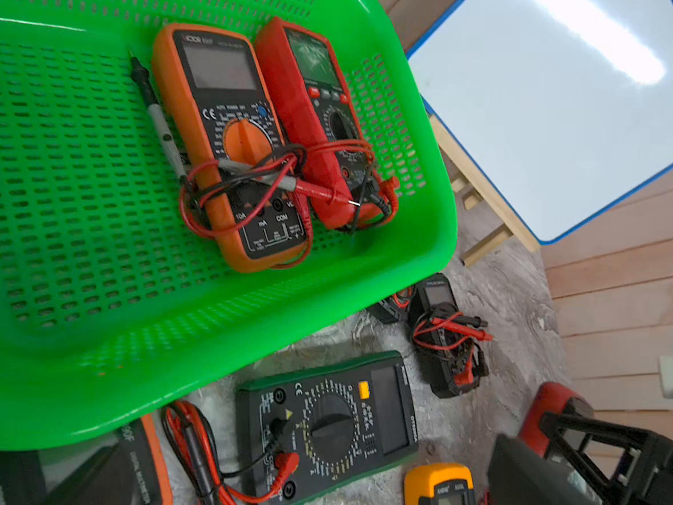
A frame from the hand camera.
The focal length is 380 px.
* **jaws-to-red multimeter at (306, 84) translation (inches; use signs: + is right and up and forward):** -0.1, +2.0, +10.6
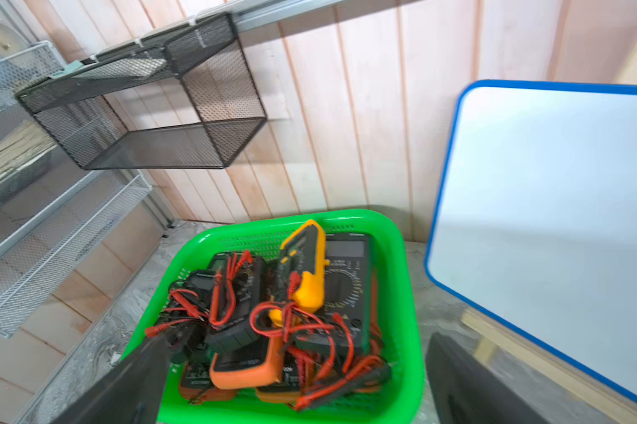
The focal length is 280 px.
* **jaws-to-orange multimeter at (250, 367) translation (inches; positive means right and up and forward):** -2.2, -8.1, +5.2
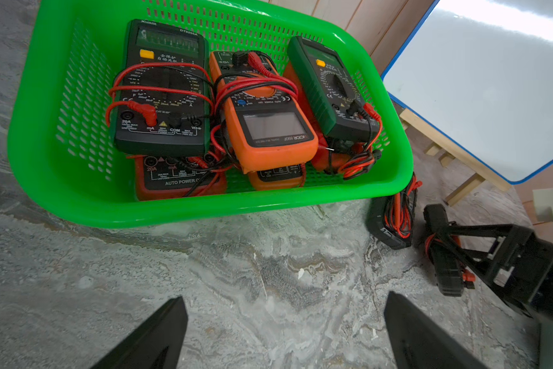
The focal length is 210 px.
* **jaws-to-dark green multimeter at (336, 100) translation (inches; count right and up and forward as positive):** +2.3, +2.2, +7.9
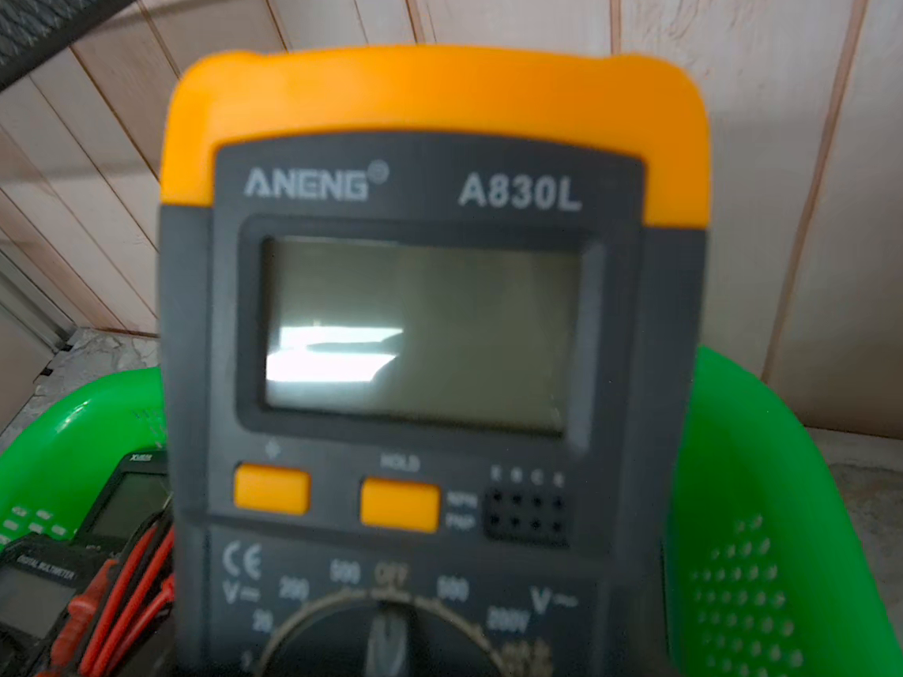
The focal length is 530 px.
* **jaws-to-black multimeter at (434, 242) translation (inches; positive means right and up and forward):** +0.2, +2.7, +0.0
